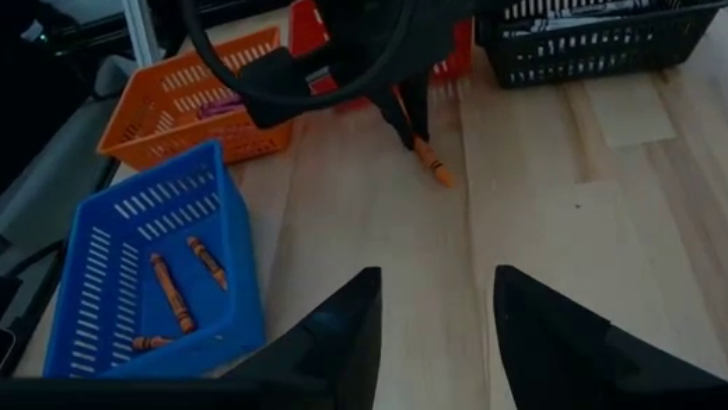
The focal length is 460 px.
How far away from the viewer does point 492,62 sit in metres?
0.320

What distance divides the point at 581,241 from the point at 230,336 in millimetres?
203

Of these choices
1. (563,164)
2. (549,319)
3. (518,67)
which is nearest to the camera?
(549,319)

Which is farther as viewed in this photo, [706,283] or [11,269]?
[11,269]

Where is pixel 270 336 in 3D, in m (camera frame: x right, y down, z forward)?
(-0.057, 0.081, 0.285)

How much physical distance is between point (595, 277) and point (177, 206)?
0.969 ft

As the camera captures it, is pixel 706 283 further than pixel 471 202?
No

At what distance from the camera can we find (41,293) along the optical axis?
374 millimetres

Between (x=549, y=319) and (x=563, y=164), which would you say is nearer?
(x=549, y=319)

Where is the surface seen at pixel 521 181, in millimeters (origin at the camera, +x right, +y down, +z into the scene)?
(103, -16, 291)

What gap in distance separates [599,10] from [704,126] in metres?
0.137

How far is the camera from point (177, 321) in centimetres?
31.5

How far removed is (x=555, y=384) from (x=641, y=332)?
0.182m

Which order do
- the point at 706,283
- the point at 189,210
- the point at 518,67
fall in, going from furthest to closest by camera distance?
1. the point at 189,210
2. the point at 518,67
3. the point at 706,283

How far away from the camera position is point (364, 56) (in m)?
0.253

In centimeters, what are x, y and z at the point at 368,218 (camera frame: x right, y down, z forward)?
(0.4, 1.0, 31.5)

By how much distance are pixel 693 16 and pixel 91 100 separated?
258.3 centimetres

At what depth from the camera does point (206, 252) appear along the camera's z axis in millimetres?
340

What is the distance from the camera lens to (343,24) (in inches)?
9.99

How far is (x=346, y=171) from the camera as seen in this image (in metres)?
0.349

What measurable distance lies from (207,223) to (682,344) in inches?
12.60

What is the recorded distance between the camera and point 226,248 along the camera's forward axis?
0.863 ft

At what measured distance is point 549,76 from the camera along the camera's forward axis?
12.58 inches
